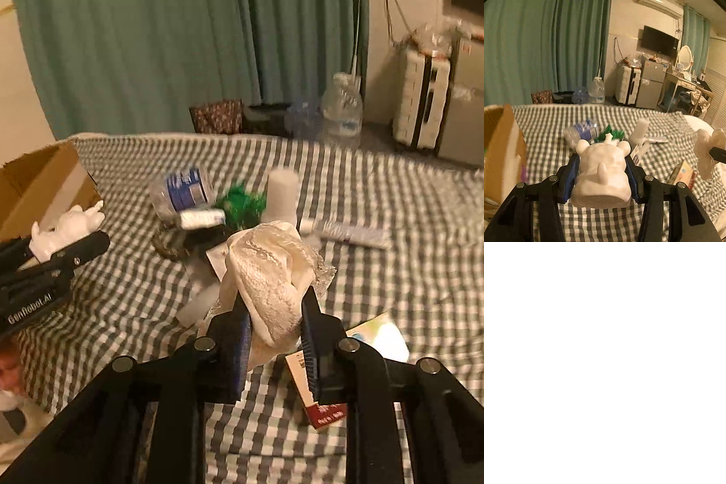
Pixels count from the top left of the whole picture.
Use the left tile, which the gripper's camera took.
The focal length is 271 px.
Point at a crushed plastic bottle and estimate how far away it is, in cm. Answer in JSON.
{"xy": [182, 192], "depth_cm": 35.6}
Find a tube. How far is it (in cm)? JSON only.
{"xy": [353, 233], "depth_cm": 31.9}
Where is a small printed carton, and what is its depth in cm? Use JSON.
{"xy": [387, 339], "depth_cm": 20.7}
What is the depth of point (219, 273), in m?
0.272
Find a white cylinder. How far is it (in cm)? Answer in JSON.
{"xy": [283, 194], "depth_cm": 28.1}
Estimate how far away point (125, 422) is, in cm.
4.5
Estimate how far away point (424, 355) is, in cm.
22.1
